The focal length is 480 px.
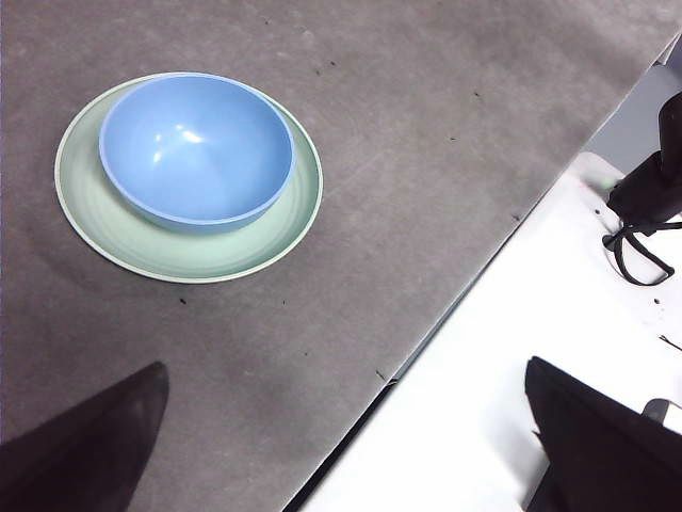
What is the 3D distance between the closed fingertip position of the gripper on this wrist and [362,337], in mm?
262

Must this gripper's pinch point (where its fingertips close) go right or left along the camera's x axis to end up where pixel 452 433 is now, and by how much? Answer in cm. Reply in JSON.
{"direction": "right", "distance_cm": 7.6}

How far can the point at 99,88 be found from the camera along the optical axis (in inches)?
16.85

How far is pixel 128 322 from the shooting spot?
1.127 feet

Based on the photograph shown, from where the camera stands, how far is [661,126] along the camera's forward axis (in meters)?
0.445

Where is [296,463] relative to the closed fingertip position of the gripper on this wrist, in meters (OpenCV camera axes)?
(-0.036, 0.110, 0.205)

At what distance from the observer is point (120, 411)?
0.328ft

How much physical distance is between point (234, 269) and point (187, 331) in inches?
2.28

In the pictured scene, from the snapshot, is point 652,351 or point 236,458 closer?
point 236,458

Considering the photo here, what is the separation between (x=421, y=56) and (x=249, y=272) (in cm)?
34.5

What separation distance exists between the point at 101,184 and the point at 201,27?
21.4 centimetres

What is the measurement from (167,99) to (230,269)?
0.478 feet

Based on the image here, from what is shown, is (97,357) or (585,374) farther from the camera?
(585,374)

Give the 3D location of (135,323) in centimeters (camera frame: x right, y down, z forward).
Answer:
(-15.1, 4.8, 34.5)

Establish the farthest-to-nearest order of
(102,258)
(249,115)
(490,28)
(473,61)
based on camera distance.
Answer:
(490,28), (473,61), (249,115), (102,258)

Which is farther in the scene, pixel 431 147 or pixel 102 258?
pixel 431 147

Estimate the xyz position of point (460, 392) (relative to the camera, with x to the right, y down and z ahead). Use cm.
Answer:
(8.8, 10.6, 38.0)

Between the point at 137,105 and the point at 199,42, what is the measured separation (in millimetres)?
145

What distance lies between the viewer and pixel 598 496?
0.092 m

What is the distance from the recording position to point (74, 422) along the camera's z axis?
0.091 meters

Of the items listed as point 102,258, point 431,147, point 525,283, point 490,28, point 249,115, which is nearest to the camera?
point 102,258

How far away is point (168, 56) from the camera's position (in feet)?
1.514

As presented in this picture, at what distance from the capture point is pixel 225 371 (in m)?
0.345

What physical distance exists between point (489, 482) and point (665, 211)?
302 mm

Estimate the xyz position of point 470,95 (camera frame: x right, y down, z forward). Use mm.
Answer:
(137, -181, 546)

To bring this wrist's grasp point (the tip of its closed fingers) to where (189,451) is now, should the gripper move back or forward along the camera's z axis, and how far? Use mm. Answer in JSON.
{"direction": "forward", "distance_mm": 193}

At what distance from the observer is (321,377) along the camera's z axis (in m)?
0.359
